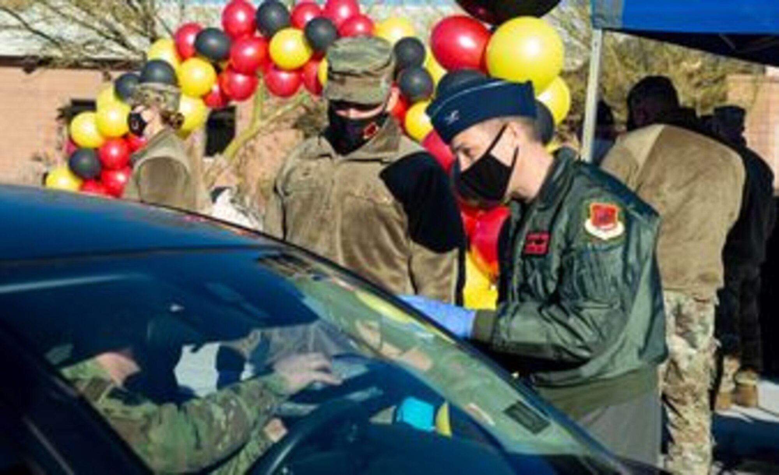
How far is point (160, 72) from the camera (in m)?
7.11
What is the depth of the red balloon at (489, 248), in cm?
538.7
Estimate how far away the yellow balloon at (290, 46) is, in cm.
716.8
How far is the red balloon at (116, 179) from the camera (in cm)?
751.2
